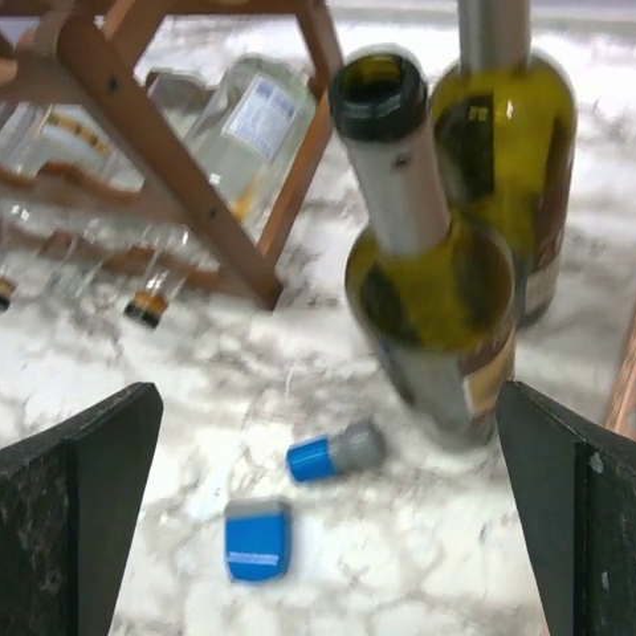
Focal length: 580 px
Is the small blue plastic cap at column 259, row 517's width under 9 centimeters? Reply YES or NO.
Answer: YES
camera to the wine bottle at column 431, row 274 distance pls
Report lengths in cm.
Answer: 22
Depth reading at the small blue plastic cap at column 259, row 517 (cm)?
Answer: 39
